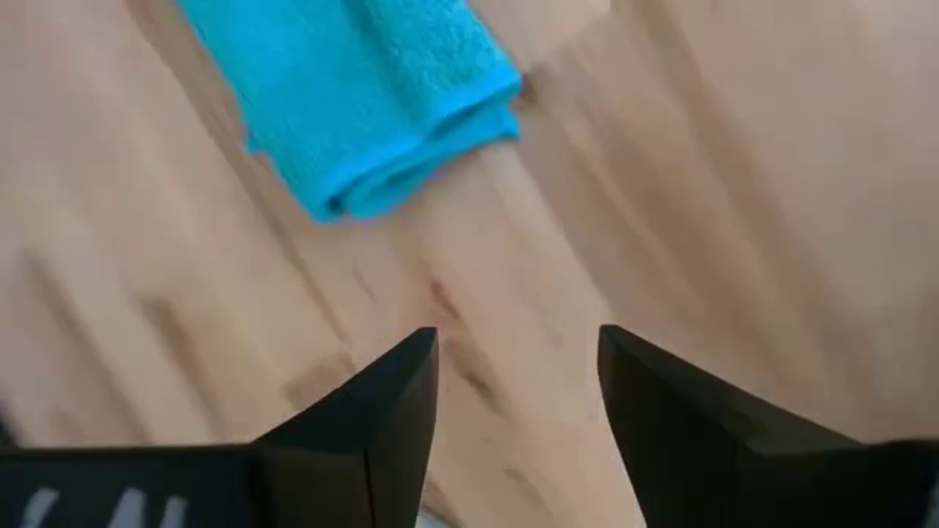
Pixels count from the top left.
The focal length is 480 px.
tip-to-teal towel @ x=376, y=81 offset - left 4.3 cm, then up 5.8 cm, then forward 6.2 cm
